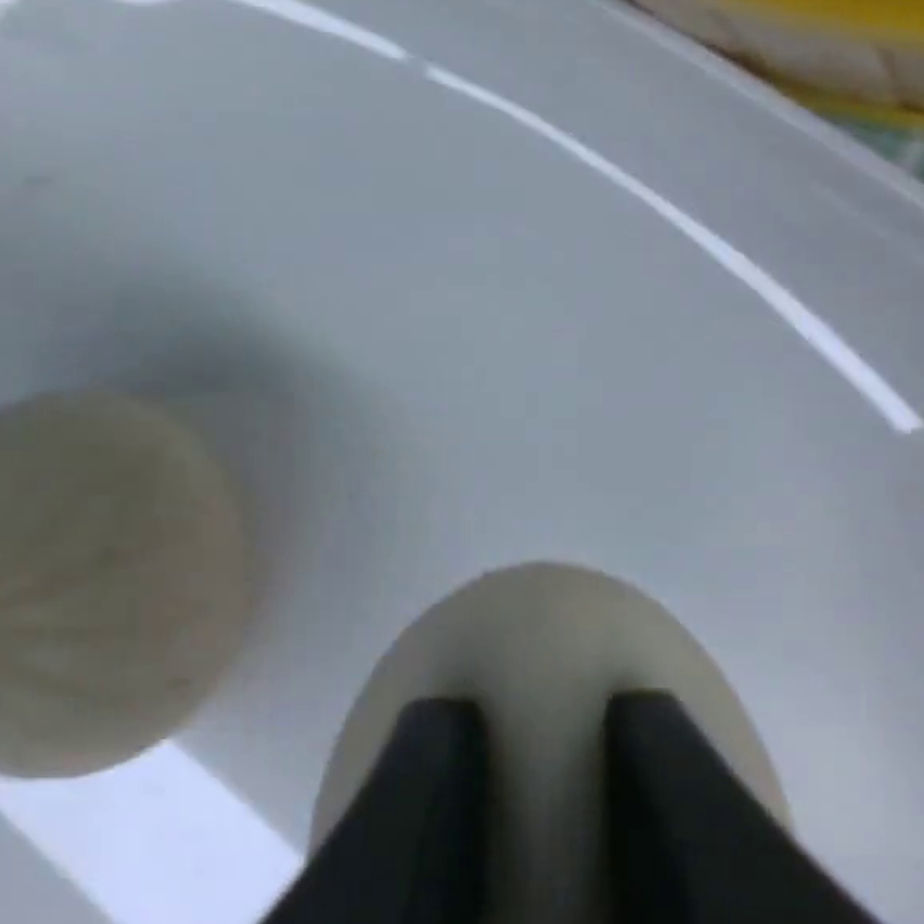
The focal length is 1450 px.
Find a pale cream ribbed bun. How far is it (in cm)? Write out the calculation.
Location: (66, 547)
Opposite edges: (49, 394), (75, 774)
Apparent size = sqrt((75 - 49)^2 + (774 - 394)^2) = 381 px
Actual size: about 5.6 cm
Depth = focal length * actual size / apparent size = 1450 * 5.6 / 381 = 21.3 cm
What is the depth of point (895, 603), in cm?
19.5
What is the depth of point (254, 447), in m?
0.237
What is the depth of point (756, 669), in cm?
20.3
